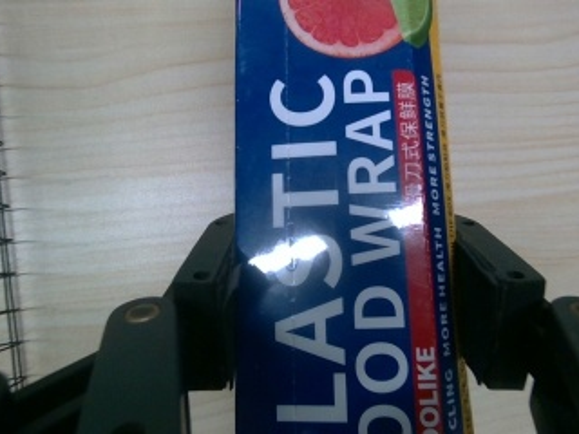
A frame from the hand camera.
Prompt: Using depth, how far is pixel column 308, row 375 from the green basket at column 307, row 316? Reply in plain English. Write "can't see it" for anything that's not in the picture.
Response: can't see it

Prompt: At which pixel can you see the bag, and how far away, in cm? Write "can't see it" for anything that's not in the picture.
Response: can't see it

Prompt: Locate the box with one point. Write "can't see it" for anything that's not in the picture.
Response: column 346, row 181

